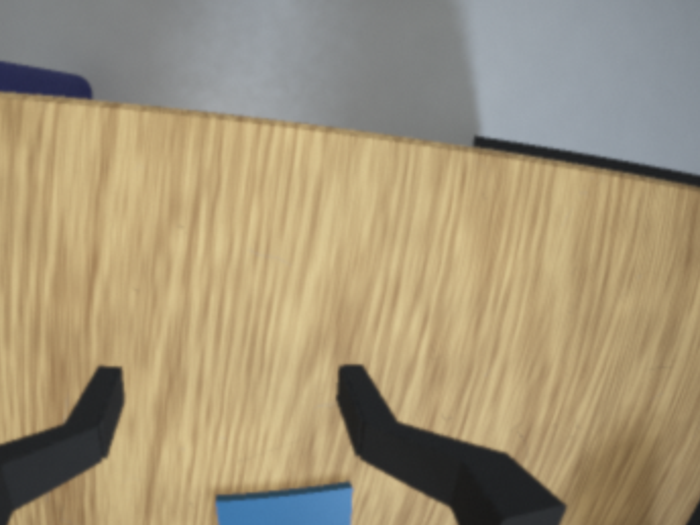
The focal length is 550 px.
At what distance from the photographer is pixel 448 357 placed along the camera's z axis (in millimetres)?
233

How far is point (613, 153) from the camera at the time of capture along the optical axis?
1.280 meters

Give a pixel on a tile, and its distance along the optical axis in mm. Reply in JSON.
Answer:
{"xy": [285, 519], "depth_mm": 234}

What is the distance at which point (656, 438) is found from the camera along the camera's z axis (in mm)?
292

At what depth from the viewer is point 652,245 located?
0.247 metres

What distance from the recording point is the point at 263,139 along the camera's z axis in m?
0.188

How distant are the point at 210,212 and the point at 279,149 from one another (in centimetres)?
3.4

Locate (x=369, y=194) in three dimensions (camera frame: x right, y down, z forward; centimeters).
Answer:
(0.7, -2.5, 20.3)

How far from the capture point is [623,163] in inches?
28.02

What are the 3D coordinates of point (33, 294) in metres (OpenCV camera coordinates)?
(-0.119, 0.015, 0.183)

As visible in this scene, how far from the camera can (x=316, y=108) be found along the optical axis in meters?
1.071

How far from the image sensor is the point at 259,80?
102.7 cm
